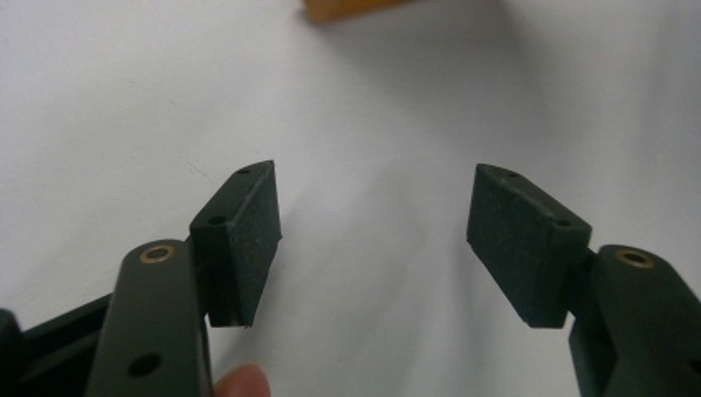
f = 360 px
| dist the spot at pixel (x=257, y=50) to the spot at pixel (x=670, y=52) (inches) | 9.1 |
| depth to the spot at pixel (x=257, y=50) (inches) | 6.1 |
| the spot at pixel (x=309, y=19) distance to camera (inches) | 6.6 |
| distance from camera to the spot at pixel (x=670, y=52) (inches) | 8.1 |
